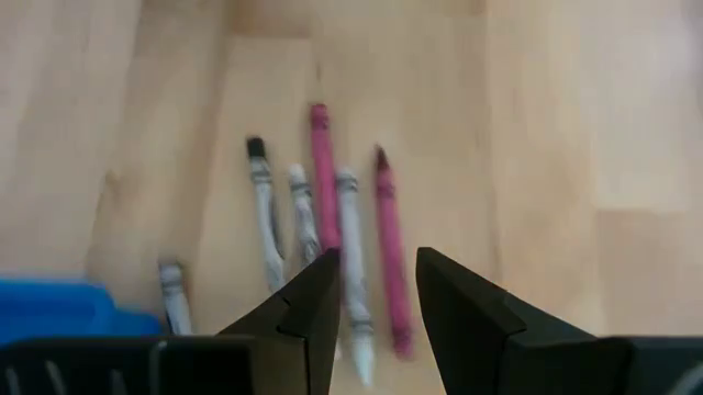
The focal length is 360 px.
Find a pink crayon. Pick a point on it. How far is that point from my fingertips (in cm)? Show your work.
Where the fingertips would meet: at (383, 260), depth ≈ 10.9 cm
Pink crayon: at (387, 209), depth ≈ 15.6 cm
Ahead = object depth − fingertip depth = 15.6 − 10.9 = 4.7 cm
Right of the fingertips ≈ 0.6 cm
Down from the fingertips ≈ -1.4 cm
Total distance = √(ahead² + right² + down²) = √(4.7² + 0.6² + (-1.4)²) = 4.9 cm
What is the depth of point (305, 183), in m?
0.16
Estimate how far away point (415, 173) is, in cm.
16.6
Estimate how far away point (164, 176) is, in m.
0.17
